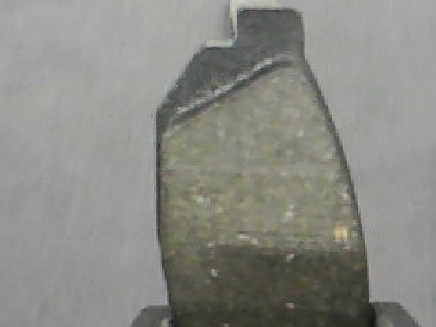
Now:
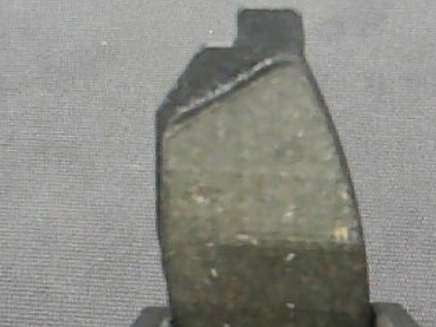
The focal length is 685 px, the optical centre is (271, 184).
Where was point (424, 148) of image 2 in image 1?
[389, 39]
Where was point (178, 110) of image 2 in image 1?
moved
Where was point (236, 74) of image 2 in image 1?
moved
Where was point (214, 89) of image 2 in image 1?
moved
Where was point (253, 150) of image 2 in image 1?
moved
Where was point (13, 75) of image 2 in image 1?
out of view
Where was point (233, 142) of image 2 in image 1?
moved
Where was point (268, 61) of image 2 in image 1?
moved
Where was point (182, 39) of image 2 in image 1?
out of view
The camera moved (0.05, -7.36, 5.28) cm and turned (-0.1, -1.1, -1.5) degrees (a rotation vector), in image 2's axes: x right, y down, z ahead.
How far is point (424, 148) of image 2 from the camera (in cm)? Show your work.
Same point in image 1: (389, 39)
Lens distortion: small
Without the rotation = (389, 39) rotated by (0.1, 1.1, 1.5) degrees = (406, 41)
Shift in y = 41 - 148 = -107 px
Pixels from centre = 41 - 184 = -143 px
Depth = (focal length × move down - pixels from centre × move ahead) / shift = (685 × (-7.36) - (-143) × 5.28) / (-107) = (-5041.6 - (-755.04)) / (-107) = -4286.56 / (-107) = 40.1 cm
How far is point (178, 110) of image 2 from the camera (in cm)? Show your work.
Same point in image 1: it moved, so can't triangulate
Depth ≈ 11.9 cm
